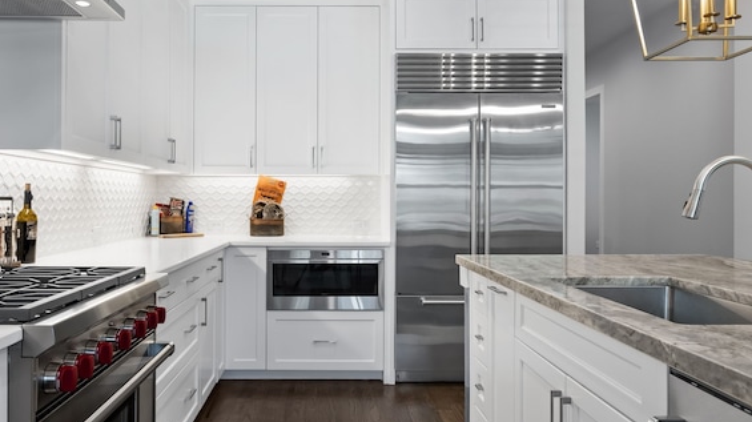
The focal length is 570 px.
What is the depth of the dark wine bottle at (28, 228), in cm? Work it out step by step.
Opposite edges: (27, 183), (26, 263)
Actual size ≈ 31.4 cm
Apparent size = √((27 - 26)² + (263 - 183)²) = 80 px
Distance from the camera = focal length × actual size / apparent size = 570 × 31.4 / 80 = 223.7 cm
